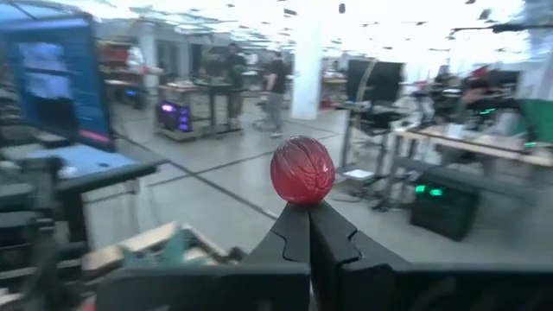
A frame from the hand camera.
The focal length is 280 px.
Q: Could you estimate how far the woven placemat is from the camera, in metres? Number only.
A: Woven placemat not visible
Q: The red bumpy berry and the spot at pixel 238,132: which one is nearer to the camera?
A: red bumpy berry
